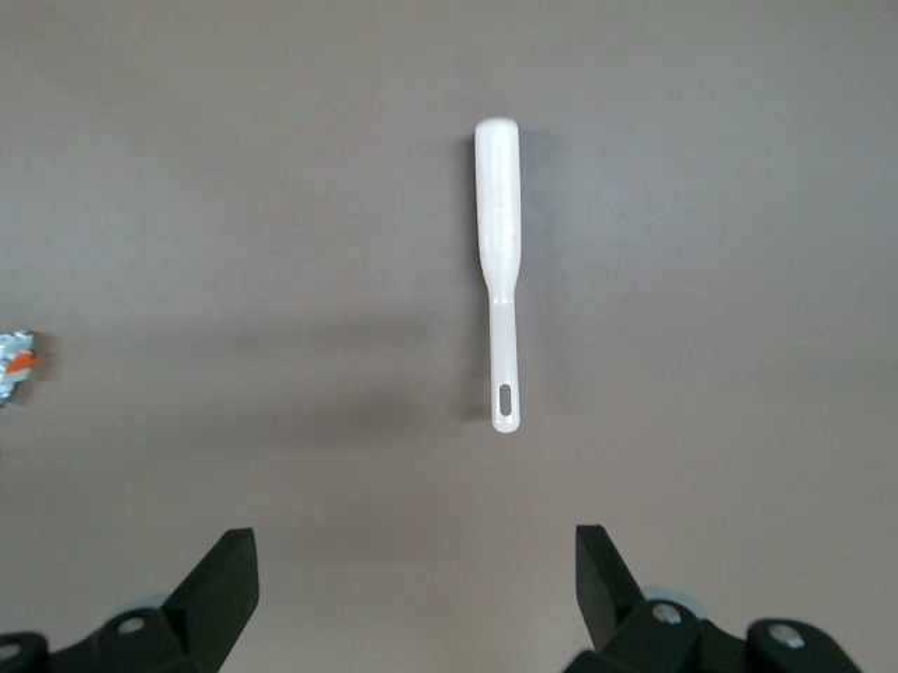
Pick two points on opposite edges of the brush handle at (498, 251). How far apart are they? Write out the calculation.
Physical span ≈ 28.2 cm
Opposite edges: (498, 119), (498, 429)
Span in the image = 429 - 119 = 310 px
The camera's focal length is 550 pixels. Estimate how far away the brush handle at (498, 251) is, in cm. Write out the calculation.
Distance = focal length * physical span / span in the image = 550 * 28.2 / 310 = 50.0 cm
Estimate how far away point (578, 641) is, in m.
0.59
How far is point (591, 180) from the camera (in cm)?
51.9
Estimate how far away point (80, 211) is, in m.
0.54
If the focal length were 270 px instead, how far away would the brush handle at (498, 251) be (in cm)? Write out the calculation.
Distance = focal length * physical span / span in the image = 270 * 28.2 / 310 = 24.6 cm
